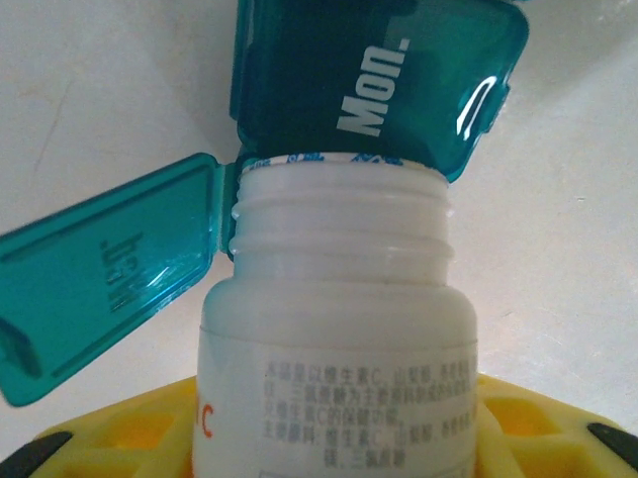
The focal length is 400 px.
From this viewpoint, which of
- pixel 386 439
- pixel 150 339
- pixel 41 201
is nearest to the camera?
pixel 386 439

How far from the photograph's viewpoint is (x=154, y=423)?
0.07 meters

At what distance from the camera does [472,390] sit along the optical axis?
60mm

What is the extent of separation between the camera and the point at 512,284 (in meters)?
0.12

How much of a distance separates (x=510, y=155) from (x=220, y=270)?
80mm

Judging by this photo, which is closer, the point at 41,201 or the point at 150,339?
the point at 41,201

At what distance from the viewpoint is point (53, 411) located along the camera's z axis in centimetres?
16.2

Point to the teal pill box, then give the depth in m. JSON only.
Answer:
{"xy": [390, 86], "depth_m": 0.059}

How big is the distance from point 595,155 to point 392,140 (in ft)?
0.19

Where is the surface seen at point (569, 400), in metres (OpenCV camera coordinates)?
(0.104, 0.067, 0.163)

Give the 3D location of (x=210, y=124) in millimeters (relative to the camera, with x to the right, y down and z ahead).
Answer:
(-23, -25, 86)

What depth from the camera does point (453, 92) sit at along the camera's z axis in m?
0.06

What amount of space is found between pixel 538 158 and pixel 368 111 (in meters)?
0.05

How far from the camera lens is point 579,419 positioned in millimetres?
63

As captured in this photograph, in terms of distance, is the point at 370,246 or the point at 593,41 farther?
the point at 593,41

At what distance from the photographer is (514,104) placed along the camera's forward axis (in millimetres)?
84

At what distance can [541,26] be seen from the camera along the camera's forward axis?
7.4 cm

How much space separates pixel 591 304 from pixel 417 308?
0.10m
